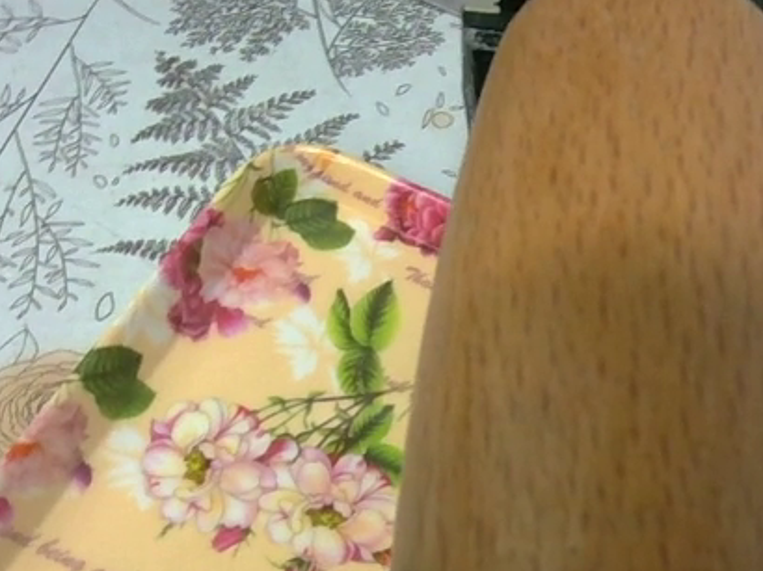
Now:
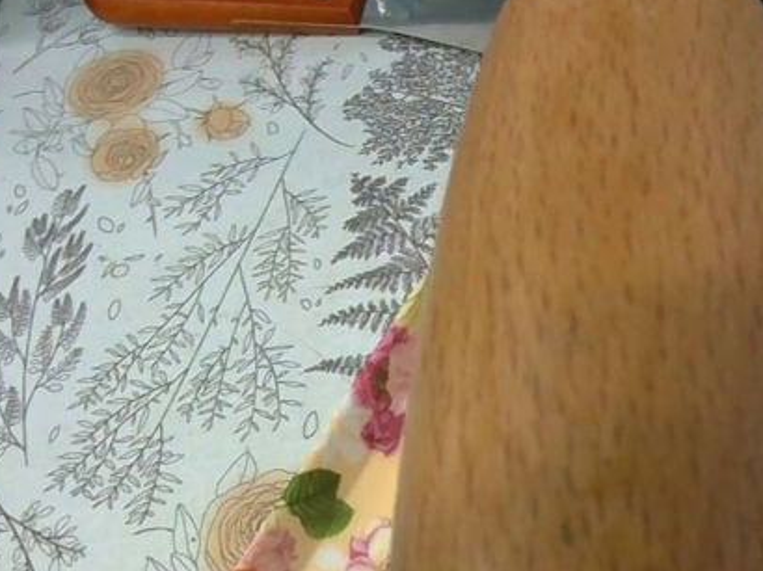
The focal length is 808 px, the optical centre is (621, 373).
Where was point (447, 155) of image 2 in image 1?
[268, 50]
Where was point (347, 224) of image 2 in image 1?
[150, 103]
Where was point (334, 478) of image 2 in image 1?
[135, 358]
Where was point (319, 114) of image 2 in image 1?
out of view
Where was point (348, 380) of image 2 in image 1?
[152, 263]
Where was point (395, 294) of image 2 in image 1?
[206, 182]
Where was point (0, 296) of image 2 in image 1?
out of view
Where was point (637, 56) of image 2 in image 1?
moved
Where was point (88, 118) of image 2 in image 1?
out of view
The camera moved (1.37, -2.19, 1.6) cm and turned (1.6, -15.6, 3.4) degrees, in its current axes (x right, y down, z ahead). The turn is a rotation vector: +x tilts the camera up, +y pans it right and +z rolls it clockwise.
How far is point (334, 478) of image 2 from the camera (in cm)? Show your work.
Match in image 1: (135, 358)
Lens distortion: small
With the camera's turn undone = (135, 358) rotated by (-1.6, 15.6, -3.4) degrees = (398, 401)
Disparity in y = 401 - 478 = -77 px
Pixels from centre = 401 - 373 = 28 px
Depth = (focal length · move down - pixels from centre · move ahead) / disparity = (808 · (-2.19) - 28 · 1.6) / (-77) = (-1769.52 - 44.8) / (-77) = -1814.32 / (-77) = 23.6 cm
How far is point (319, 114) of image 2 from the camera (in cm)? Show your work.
Match in image 1: out of view, so can't triangulate
Depth by eye ≈ 31.7 cm
